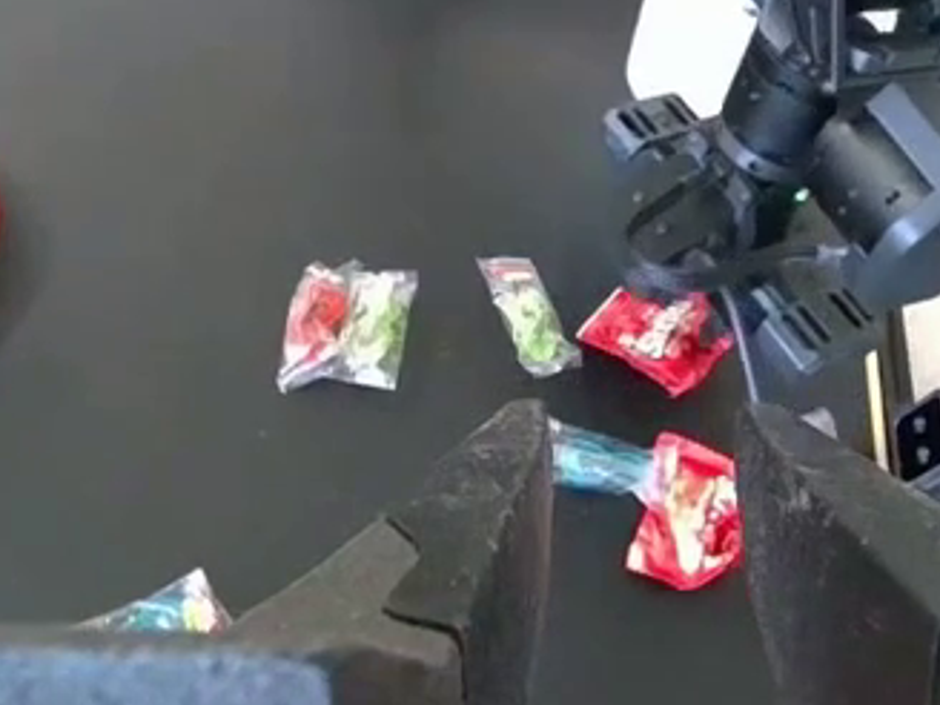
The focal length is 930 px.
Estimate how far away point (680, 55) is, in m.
0.588
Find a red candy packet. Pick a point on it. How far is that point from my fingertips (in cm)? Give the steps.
Where the fingertips would meet: pixel (653, 450), depth ≈ 11.0 cm
Red candy packet: pixel (686, 543), depth ≈ 45.1 cm
Forward = object depth - fingertip depth = 45.1 - 11.0 = 34.1 cm
Right of the fingertips ≈ 4.8 cm
Down from the fingertips ≈ 10.5 cm
Distance = sqrt(forward^2 + right^2 + down^2) = sqrt(34.1^2 + 4.8^2 + 10.5^2) = 36.0 cm
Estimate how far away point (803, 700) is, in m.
0.084
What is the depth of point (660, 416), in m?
0.503
